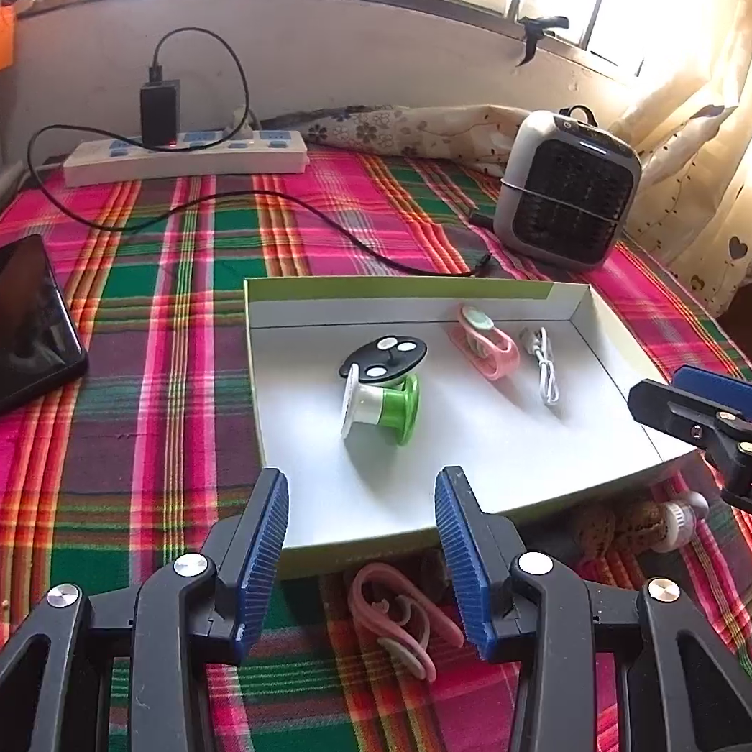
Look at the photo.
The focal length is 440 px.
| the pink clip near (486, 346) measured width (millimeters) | 26 |
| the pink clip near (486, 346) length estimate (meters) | 0.045 |
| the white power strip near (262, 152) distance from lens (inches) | 15.6 |
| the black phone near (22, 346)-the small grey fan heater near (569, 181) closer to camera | black phone |
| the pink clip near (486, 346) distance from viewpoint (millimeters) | 245 |
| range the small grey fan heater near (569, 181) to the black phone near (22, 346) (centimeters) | 41.2 |
